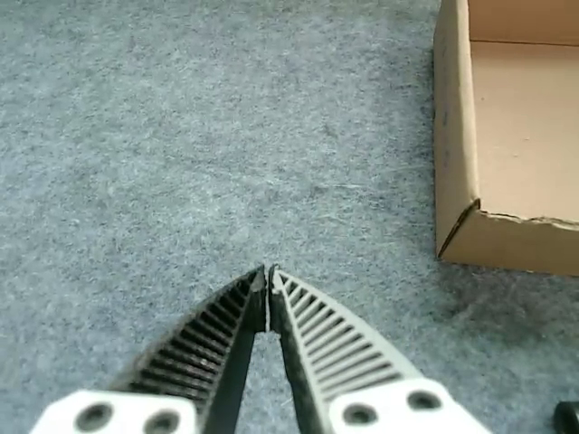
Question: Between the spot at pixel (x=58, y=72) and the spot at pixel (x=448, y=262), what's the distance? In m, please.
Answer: 0.277

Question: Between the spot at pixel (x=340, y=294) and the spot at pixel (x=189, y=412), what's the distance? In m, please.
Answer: 0.119

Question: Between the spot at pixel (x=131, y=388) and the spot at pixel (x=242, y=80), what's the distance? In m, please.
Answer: 0.217

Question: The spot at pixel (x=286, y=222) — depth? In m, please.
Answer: 0.205

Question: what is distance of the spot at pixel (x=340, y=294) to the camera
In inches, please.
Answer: 7.2

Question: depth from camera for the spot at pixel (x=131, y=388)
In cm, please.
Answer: 8.1

